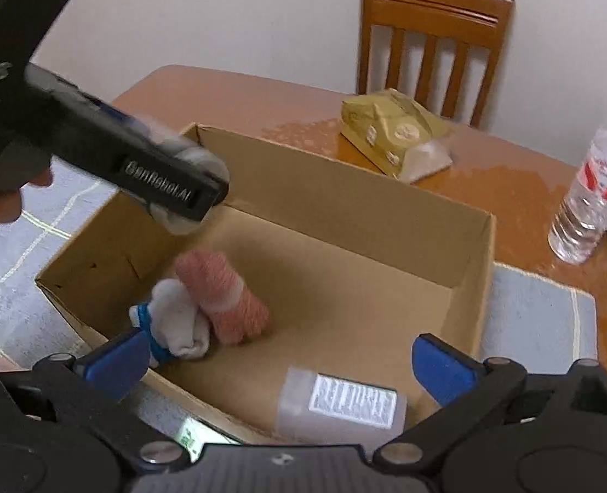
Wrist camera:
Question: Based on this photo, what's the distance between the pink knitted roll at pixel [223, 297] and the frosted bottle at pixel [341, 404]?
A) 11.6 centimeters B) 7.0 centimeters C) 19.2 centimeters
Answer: A

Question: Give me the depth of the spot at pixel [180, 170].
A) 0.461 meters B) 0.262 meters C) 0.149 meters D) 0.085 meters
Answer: C

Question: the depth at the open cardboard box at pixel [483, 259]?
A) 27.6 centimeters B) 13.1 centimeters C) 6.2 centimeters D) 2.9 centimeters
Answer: A

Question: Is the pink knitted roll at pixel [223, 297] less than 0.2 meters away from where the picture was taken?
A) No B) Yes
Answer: A

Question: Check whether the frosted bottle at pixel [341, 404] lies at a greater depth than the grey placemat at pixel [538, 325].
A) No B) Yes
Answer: A

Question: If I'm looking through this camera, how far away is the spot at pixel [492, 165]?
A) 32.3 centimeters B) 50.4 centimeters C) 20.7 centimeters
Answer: B

